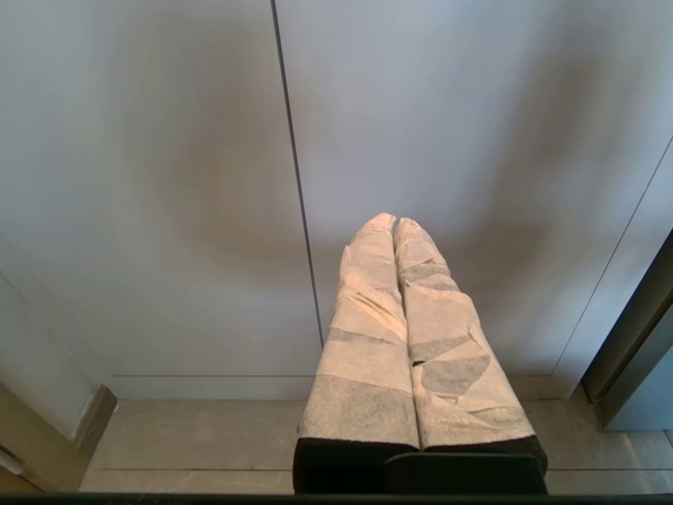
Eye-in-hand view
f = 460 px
1. For the log: distance between the pale cabinet doors at (184, 174) and the point at (222, 179)?
A) 0.047 metres
B) 0.231 metres
C) 0.080 metres
D) 0.136 metres
A
2. I'm trying to tell which is farther from the camera, the point at (109, 192) or the point at (351, 90).
A) the point at (351, 90)
B) the point at (109, 192)
B
3. What's nearer the camera in this picture, the pale cabinet doors at (184, 174) or the point at (598, 77)?
A) the pale cabinet doors at (184, 174)
B) the point at (598, 77)
B
4. Give me the range from the camera to the point at (592, 454).
A) 0.891 metres
B) 1.775 metres
A
